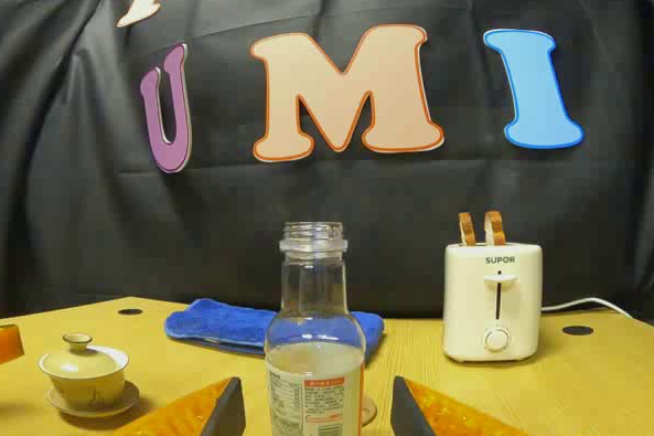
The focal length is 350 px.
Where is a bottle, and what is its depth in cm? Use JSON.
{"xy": [314, 365], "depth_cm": 17.5}
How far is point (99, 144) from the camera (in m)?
0.82
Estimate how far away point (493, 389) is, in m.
0.32
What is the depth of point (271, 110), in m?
0.68
